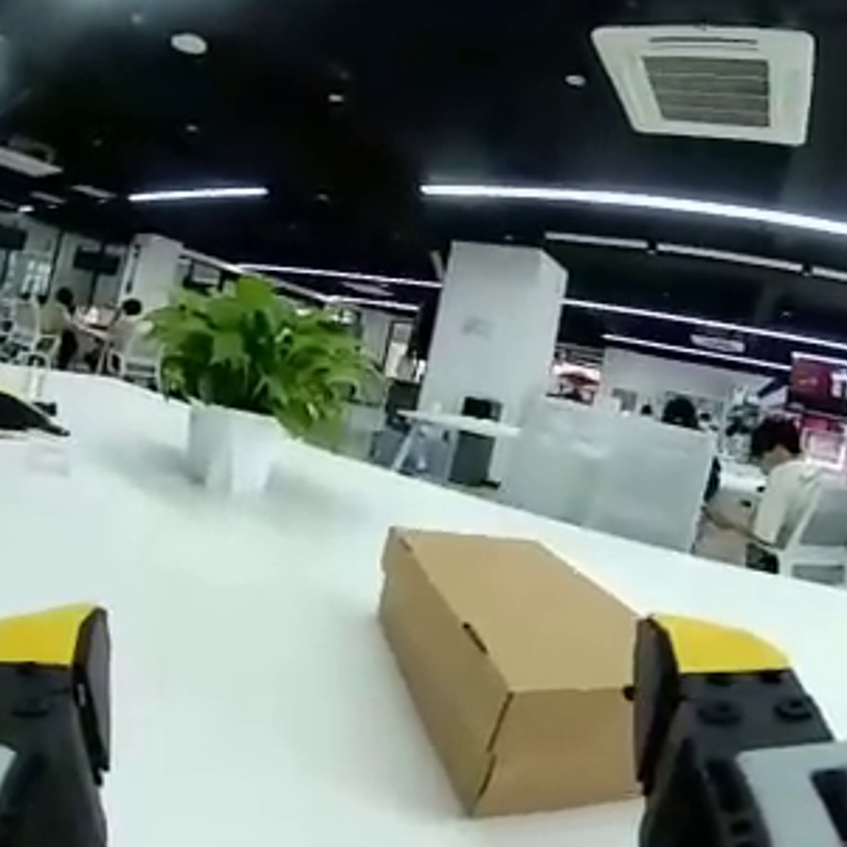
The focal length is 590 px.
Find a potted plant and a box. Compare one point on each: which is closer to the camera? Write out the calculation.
Potted plant: at (265, 367), depth: about 84.8 cm
Box: at (510, 642), depth: about 30.4 cm
Comparison: 30.4 < 84.8
Closer to the camera: box
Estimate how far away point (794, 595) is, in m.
0.730
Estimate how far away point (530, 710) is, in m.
0.250
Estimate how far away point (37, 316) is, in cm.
507.4
